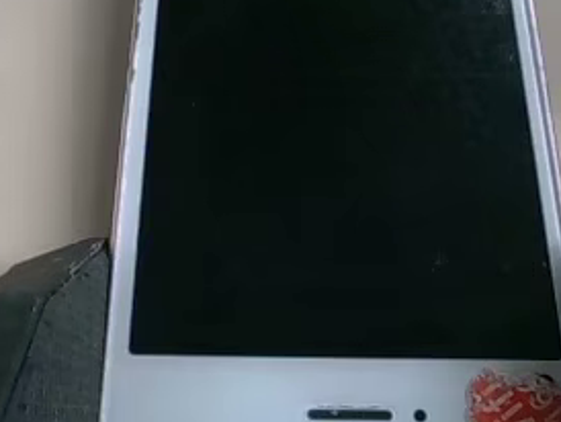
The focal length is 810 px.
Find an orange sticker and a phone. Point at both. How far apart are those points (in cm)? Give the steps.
Orange sticker: pixel (516, 410), depth ≈ 9.0 cm
Phone: pixel (347, 324), depth ≈ 9.7 cm
Gap in the image plane ≈ 2.0 cm
Depth gap = 9.7 − 9.0 = 0.7 cm
Straight-line distance = √(gap in the image plane² + depth gap²) = √(2.0² + 0.7²) = 2.1 cm
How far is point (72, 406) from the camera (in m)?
0.084
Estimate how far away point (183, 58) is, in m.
0.110
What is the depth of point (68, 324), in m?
0.085
